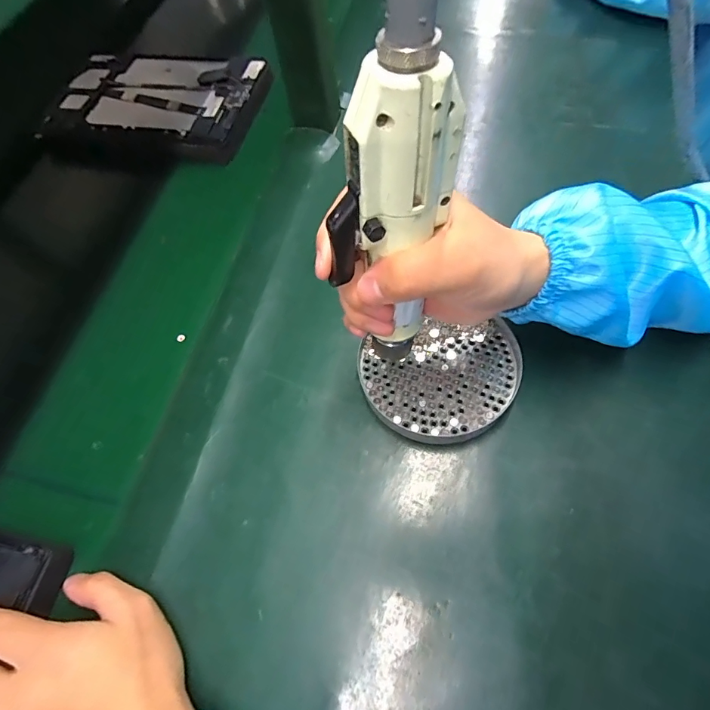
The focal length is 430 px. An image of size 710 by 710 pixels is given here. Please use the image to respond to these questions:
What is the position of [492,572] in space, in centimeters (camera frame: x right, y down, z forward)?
(8.4, 13.3, 26.1)

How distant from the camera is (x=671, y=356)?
30.2 cm

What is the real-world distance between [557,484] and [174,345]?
1.023 ft

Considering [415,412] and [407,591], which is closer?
[407,591]

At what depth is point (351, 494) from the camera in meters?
0.288

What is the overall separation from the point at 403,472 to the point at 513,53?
50.0 cm

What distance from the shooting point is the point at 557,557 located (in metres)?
0.259

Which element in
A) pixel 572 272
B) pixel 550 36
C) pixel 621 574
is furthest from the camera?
pixel 550 36

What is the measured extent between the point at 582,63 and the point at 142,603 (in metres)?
0.651

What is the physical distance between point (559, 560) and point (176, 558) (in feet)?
0.786

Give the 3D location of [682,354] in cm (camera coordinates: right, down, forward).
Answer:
(23.2, 0.0, 30.1)

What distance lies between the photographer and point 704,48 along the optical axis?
1.791 feet

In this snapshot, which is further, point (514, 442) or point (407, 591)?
point (514, 442)

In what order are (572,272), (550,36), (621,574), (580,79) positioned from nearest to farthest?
(572,272)
(621,574)
(580,79)
(550,36)

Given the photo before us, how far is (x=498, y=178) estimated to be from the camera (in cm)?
45.5

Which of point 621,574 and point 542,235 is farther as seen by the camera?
point 621,574

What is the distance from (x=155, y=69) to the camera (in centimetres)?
50.7

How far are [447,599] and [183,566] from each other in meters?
0.166

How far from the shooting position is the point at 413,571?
0.871ft

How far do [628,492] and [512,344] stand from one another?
119 millimetres

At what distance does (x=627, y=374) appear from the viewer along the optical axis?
0.986 ft

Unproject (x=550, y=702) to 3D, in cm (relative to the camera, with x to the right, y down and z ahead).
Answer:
(10.5, 18.7, 22.9)

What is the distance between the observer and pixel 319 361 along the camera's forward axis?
33.0 cm
